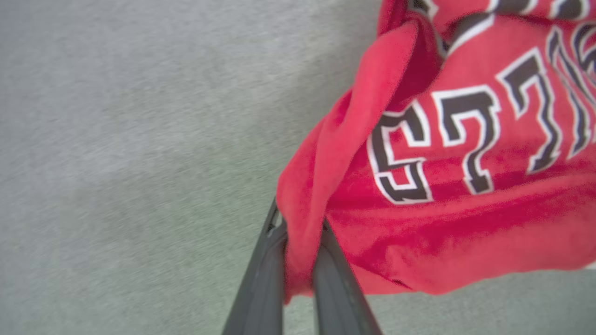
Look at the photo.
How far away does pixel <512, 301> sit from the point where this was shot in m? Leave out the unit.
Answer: 0.168
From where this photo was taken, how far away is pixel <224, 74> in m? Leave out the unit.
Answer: 0.177
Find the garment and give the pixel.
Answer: <465, 223>
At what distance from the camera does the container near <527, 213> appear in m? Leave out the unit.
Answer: not in this picture
